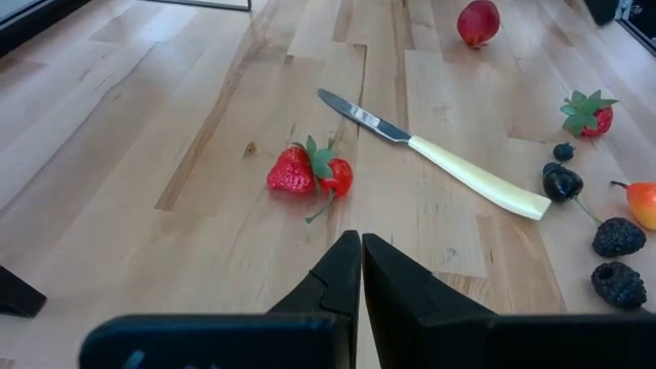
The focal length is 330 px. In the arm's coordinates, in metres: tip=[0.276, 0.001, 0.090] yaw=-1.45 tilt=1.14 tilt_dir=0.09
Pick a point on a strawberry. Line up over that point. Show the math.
Strawberry: at (292, 171)
Going straight down, the gripper lands at: (338, 345)
Error right in the picture ~ -0.031 m
Error up in the picture ~ 0.099 m
Picture right, in the arm's axes = (cos(yaw), sin(yaw)) = (cos(-1.45), sin(-1.45)) = (0.121, -0.993)
Picture up, in the arm's axes = (-sin(yaw), cos(yaw)) = (0.993, 0.121)
Move = error right * picture right + error up * picture up = -0.031 * (0.121, -0.993) + 0.099 * (0.993, 0.121) = (0.095, 0.043) m
New position = tip + move = (0.276, 0.001) + (0.095, 0.043) = (0.371, 0.044) m
Distance to move = sqrt(0.095**2 + 0.043**2) = 0.104 m
Lined up before the move (within 0.02 m)? 0.104 >= 0.02, so no
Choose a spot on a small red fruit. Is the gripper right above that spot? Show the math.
Small red fruit: at (338, 176)
Going straight down, the gripper lands at: (338, 345)
Error right in the picture ~ -0.001 m
Error up in the picture ~ 0.101 m
Picture right, in the arm's axes = (cos(yaw), sin(yaw)) = (cos(-1.45), sin(-1.45)) = (0.121, -0.993)
Picture up, in the arm's axes = (-sin(yaw), cos(yaw)) = (0.993, 0.121)
Move = error right * picture right + error up * picture up = -0.001 * (0.121, -0.993) + 0.101 * (0.993, 0.121) = (0.100, 0.013) m
New position = tip + move = (0.276, 0.001) + (0.100, 0.013) = (0.376, 0.014) m
Distance to move = sqrt(0.100**2 + 0.013**2) = 0.101 m
Lined up (within 0.02 m)? 0.101 >= 0.02, so no
